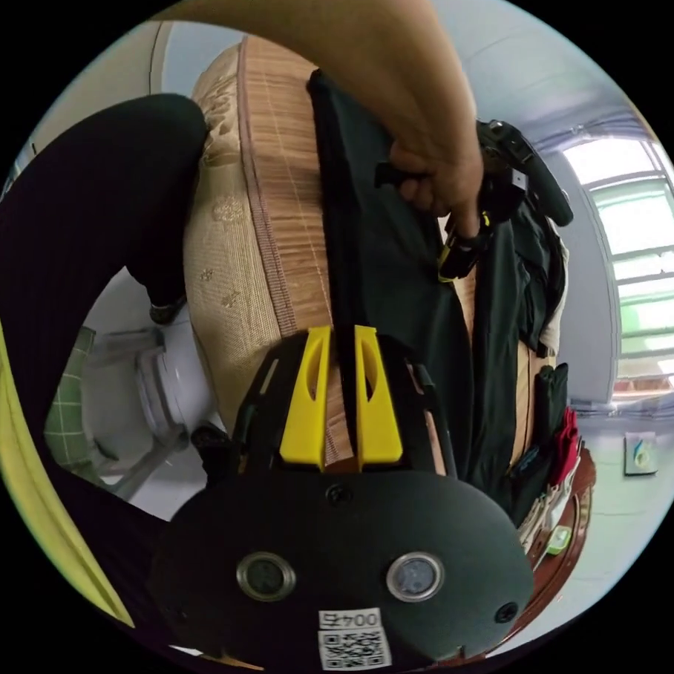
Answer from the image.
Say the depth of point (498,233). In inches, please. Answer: ~13.4 in
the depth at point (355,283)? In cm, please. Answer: ~20.4 cm
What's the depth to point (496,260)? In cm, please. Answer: ~33.6 cm
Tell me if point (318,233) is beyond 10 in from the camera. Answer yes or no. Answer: no
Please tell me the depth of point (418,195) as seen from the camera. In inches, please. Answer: ~6.5 in
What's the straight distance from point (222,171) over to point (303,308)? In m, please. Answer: ~0.177 m
